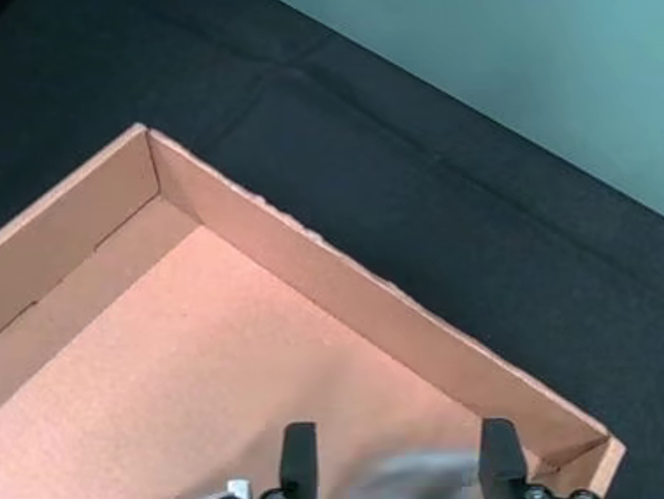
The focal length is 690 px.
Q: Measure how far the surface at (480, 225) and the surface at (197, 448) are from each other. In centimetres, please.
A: 14.6 centimetres
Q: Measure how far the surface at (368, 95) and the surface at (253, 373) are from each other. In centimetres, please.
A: 14.7 centimetres
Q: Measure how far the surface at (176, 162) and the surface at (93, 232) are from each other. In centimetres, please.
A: 4.2 centimetres
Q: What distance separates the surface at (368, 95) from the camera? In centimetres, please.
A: 32.8 centimetres
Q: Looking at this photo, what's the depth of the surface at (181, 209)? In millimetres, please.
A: 286 millimetres
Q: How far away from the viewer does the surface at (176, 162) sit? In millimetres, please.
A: 262 millimetres
